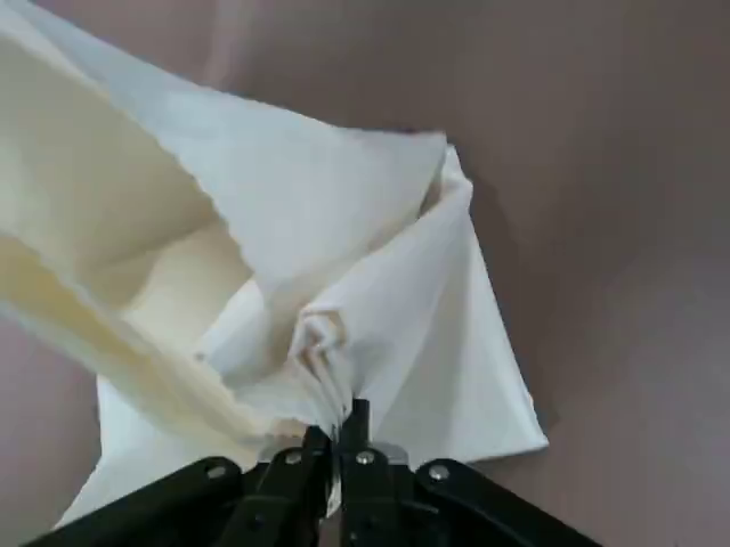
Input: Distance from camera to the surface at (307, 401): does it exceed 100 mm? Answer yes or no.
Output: Yes
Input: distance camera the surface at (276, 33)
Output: About 24.7 cm
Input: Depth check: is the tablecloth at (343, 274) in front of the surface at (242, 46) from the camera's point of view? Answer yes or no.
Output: Yes
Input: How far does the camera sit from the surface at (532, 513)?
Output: About 8.9 cm
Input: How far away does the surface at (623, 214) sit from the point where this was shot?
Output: About 22.9 cm
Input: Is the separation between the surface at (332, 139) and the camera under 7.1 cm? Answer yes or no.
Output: No
